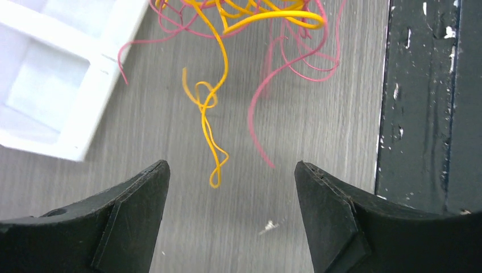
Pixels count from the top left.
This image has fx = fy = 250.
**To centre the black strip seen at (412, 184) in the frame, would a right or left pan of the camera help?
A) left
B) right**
B) right

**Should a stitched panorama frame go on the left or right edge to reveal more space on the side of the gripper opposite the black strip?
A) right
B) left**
B) left

